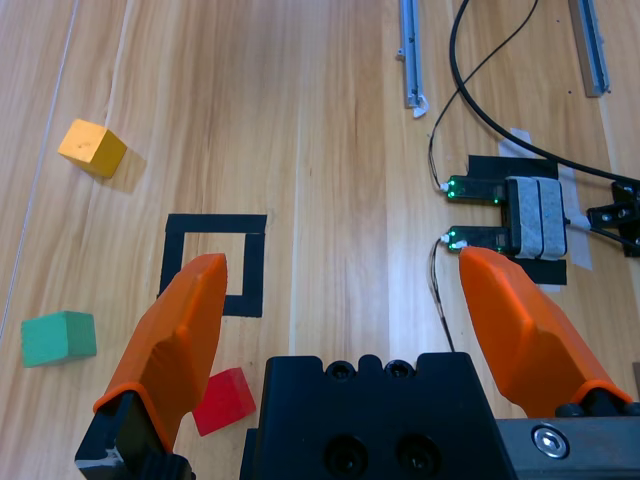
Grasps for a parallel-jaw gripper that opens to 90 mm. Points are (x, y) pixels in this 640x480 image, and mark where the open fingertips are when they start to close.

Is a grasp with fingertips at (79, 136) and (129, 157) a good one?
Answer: Yes

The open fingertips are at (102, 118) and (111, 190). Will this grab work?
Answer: Yes

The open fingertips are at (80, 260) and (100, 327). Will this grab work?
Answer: No

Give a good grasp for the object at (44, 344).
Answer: [[71, 297], [73, 383]]

